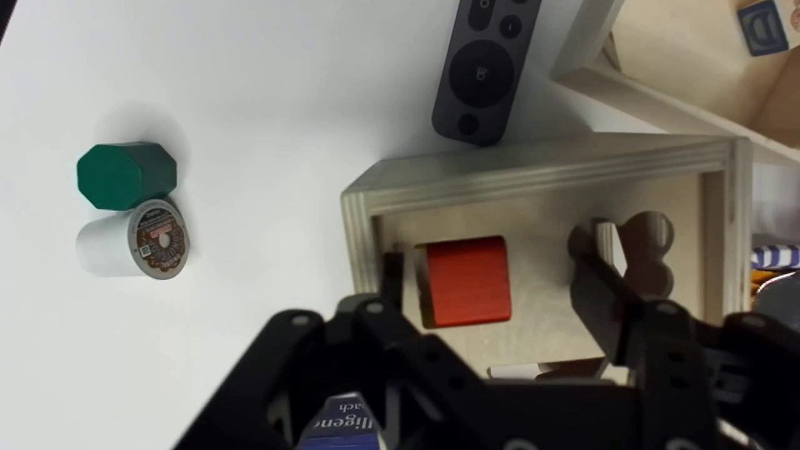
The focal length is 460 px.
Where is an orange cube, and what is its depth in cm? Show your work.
Location: (469, 282)
Edges: (459, 240), (467, 325)
Apparent size = sqrt((467 - 459)**2 + (325 - 240)**2) = 85 px
Physical size ~ 3.2 cm
Distance = focal length * physical size / apparent size = 460 * 3.2 / 85 = 17.3 cm
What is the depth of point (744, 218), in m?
0.16
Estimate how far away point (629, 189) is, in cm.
16.8
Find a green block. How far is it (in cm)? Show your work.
Location: (127, 175)
Edges: (125, 143), (129, 209)
Apparent size = sqrt((129 - 125)**2 + (209 - 143)**2) = 66 px
Physical size ~ 3.8 cm
Distance = focal length * physical size / apparent size = 460 * 3.8 / 66 = 26.5 cm
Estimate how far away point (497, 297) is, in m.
0.17
